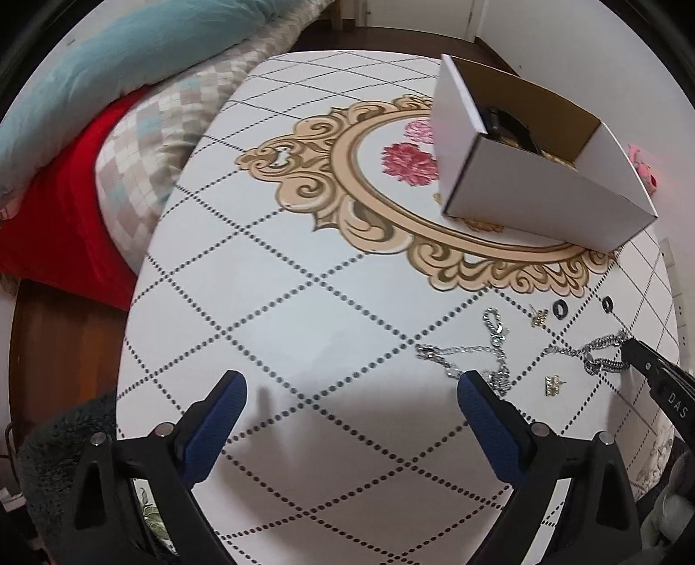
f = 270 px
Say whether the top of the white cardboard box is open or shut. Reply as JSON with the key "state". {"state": "open"}
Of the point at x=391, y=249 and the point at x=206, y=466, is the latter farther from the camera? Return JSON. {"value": false}
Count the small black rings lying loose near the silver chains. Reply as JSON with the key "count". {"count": 2}
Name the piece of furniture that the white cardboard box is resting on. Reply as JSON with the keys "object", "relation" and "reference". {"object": "white cardboard box", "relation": "on", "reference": "table"}
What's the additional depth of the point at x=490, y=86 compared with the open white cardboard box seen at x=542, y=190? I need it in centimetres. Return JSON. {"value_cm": 3.5}
